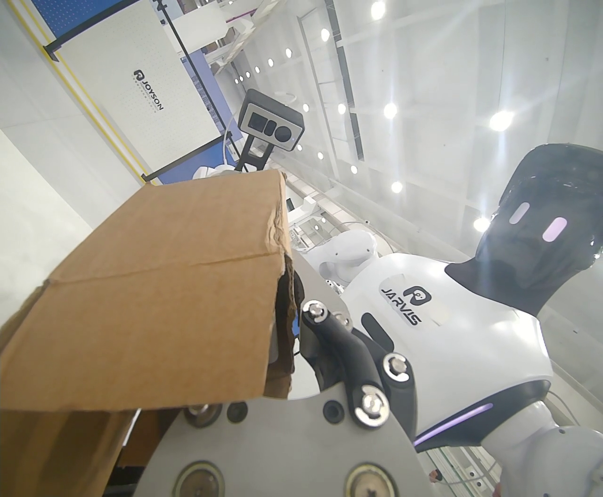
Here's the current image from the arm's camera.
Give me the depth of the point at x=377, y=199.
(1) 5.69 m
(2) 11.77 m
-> 1
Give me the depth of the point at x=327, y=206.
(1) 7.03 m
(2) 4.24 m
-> 1
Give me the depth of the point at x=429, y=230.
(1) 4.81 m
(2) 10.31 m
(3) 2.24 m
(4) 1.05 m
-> 1
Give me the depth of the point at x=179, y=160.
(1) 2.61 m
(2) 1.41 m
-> 1
